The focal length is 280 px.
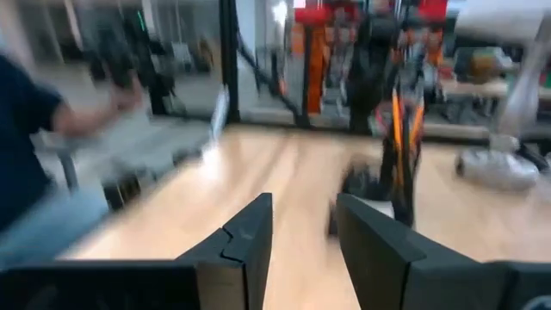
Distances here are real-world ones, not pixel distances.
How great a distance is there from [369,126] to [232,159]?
385 millimetres

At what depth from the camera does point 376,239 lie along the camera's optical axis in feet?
0.233

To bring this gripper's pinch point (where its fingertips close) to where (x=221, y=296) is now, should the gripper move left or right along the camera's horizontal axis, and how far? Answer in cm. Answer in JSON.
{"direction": "left", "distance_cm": 1.9}

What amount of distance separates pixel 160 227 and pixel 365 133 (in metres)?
0.566

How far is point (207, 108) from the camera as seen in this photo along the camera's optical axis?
0.871m

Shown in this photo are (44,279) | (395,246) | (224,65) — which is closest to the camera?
(44,279)

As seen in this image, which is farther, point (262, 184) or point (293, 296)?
point (262, 184)

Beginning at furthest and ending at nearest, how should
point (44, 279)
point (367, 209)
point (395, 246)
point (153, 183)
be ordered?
point (153, 183) > point (367, 209) > point (395, 246) > point (44, 279)

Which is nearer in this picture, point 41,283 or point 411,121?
point 41,283

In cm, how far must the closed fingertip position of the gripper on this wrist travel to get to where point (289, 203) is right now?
34.5

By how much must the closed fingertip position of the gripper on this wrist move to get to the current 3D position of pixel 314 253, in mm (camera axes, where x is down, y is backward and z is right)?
(103, -236, 36)

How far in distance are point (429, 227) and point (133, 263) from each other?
1.453 ft

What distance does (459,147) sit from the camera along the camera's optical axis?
698 mm

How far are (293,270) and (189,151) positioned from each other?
1.283ft

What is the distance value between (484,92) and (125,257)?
248.1 centimetres

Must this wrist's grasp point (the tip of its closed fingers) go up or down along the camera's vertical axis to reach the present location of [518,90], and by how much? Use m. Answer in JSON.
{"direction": "up", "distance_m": 0.132}

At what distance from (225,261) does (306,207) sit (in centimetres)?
39.3

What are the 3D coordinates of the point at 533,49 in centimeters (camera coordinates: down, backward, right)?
(-17.7, -46.0, 42.7)

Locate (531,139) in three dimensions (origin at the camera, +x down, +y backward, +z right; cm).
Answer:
(-4.0, -64.8, 59.8)

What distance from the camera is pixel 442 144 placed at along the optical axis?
2.352 feet

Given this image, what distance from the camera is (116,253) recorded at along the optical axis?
1.101 feet

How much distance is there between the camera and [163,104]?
0.848 meters

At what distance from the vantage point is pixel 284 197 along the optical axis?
0.465 metres

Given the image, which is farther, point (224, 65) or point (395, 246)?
point (224, 65)

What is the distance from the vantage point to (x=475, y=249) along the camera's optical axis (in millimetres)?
357

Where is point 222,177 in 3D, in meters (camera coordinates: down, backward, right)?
(0.041, -0.520, -0.101)

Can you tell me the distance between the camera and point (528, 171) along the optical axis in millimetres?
499
